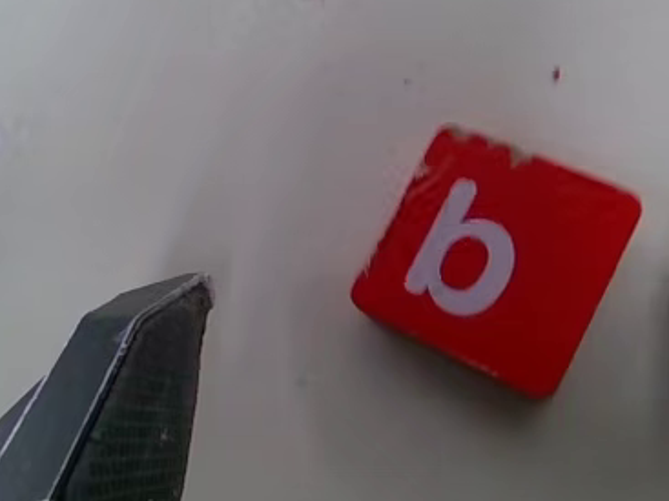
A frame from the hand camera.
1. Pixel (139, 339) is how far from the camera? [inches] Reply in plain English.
The camera sees pixel (139, 339) at a depth of 2.9 in.
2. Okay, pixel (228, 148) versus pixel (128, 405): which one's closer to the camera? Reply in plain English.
Of pixel (128, 405) and pixel (228, 148), the one nearer the lens is pixel (128, 405).
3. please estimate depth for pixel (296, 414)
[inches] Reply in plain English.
As far as I can tell, pixel (296, 414) is 4.1 in from the camera.
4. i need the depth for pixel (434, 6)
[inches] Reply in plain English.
The camera's distance to pixel (434, 6) comes out to 4.8 in.
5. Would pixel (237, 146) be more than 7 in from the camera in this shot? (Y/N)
N
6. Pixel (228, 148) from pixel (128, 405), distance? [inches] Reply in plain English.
distance from pixel (228, 148) to pixel (128, 405) is roughly 2.3 in
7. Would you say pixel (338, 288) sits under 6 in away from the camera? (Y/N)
Y
